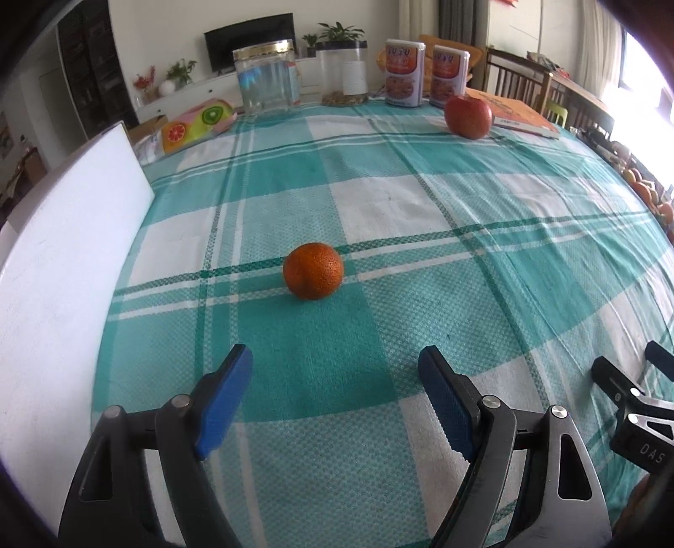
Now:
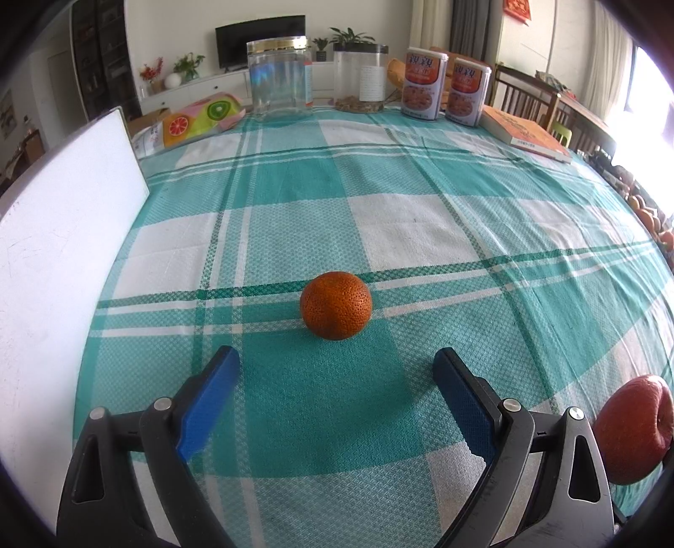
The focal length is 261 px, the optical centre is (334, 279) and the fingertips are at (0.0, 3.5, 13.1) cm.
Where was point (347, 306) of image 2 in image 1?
[318, 267]
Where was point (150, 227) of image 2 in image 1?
[157, 224]
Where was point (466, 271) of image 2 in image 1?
[437, 239]
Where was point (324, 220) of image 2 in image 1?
[308, 204]
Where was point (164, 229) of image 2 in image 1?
[170, 224]
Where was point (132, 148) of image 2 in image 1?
[136, 157]
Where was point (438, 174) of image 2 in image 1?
[415, 156]
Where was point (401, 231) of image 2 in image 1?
[376, 208]
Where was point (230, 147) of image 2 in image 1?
[225, 148]
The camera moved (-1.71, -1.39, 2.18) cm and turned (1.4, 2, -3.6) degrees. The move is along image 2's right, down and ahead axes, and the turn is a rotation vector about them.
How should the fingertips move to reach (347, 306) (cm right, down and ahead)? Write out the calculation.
In image 1: (318, 267)
Lens distortion: small
With the camera's turn undone = (318, 267) rotated by (-1.4, -2, 3.6) degrees = (309, 272)
Parallax in x = 309 - 347 = -38 px
Pixels from centre = 309 - 334 = -25 px
Depth = (focal length * move right - pixels from centre * move ahead) / parallax = (261 * (-1.71) - (-25) * 2.18) / (-38) = (-446.31 - (-54.5)) / (-38) = -391.81 / (-38) = 10.3 cm
Right of the camera = (x - centre x) * depth / focal length = (347 - 334) * 10.3 / 261 = 0.5 cm
Down from the camera = (y - centre y) * depth / focal length = (306 - 279) * 10.3 / 261 = 1.1 cm
Offset = (right, down, depth) - fingertips = (0.5, 1.1, 10.3) - (0.0, 3.5, 13.1) = (0.5, -2.4, -2.8) cm
Would the fingertips close on that exact spot? no
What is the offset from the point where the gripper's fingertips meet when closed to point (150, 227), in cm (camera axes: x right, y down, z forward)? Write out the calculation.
In image 1: (157, 224)
Lens distortion: too large to triangulate
Depth by eye: about 17.4 cm
Right of the camera: about -15.3 cm
Down from the camera: about -4.3 cm
Offset = (right, down, depth) - fingertips = (-15.3, -4.3, 17.4) - (0.0, 3.5, 13.1) = (-15.3, -7.8, 4.3) cm
Would the fingertips close on that exact spot? no
